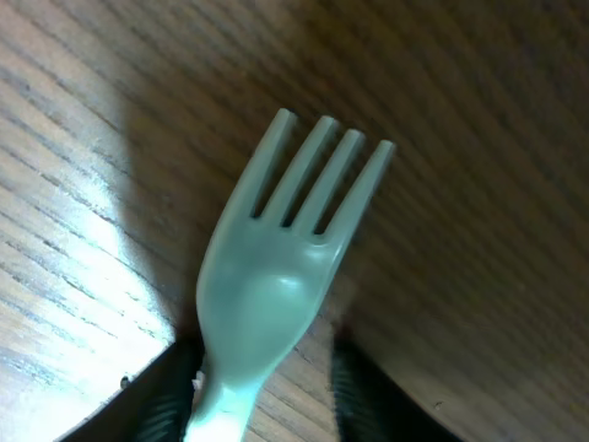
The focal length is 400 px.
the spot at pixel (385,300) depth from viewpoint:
9.1 cm
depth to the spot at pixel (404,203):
8.1 cm
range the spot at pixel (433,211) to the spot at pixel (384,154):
1.6 cm
